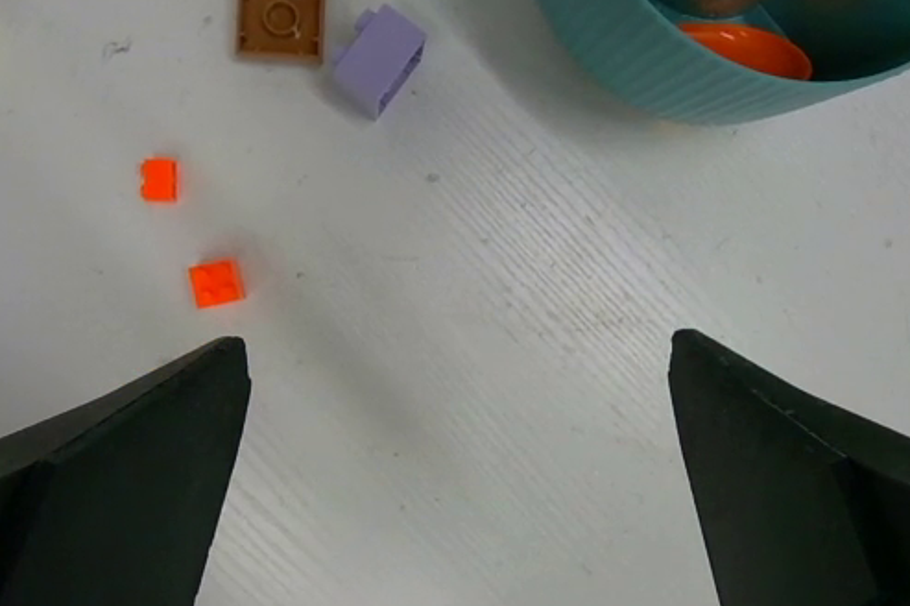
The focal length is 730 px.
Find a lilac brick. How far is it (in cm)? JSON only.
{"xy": [383, 56], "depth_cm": 25.9}
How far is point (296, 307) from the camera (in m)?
0.283
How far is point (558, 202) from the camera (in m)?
0.299
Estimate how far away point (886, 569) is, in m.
0.069
